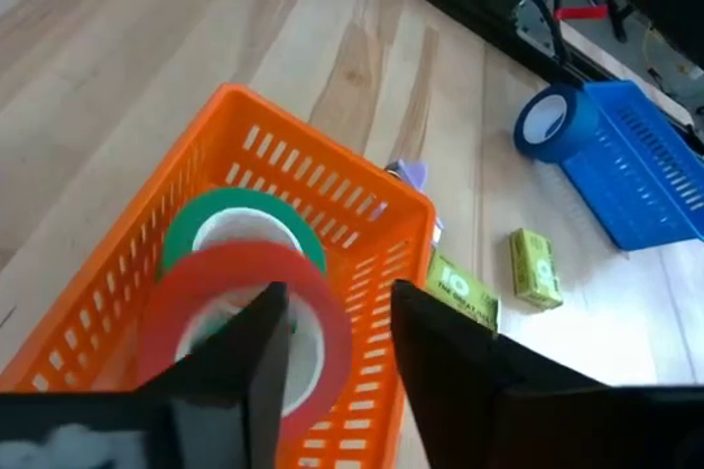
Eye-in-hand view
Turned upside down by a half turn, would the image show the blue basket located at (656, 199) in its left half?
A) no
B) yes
B
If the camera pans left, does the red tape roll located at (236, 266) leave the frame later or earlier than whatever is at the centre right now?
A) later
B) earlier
A
